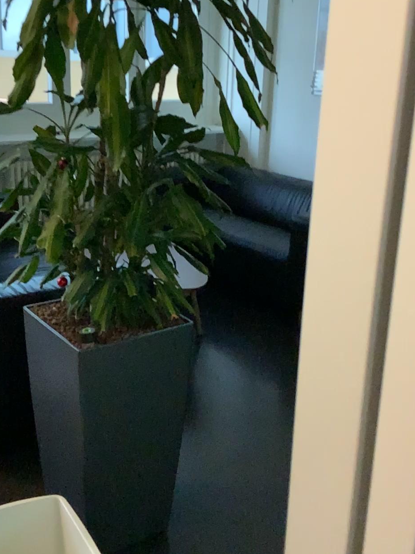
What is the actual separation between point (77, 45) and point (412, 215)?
1505 millimetres

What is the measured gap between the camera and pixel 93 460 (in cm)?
210

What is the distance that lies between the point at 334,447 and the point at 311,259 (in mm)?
106

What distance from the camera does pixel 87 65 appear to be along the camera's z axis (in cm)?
169

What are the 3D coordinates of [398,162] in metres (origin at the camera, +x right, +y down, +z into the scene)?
(0.09, -0.05, 0.33)

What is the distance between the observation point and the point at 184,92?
1829 millimetres

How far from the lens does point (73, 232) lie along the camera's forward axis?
203 cm

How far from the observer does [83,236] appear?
204 centimetres

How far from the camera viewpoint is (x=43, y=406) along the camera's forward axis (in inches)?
88.6

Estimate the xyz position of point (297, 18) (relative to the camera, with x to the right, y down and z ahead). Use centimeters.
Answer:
(64, -181, 494)

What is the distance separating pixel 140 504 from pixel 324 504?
6.49 ft

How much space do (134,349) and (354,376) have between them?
169cm

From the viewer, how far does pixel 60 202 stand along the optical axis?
6.38 ft

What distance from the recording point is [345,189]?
1.21 feet

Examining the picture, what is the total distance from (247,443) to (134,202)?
130 centimetres

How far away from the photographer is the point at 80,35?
167 cm

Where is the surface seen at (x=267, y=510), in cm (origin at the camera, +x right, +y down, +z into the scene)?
(20, 79, 244)
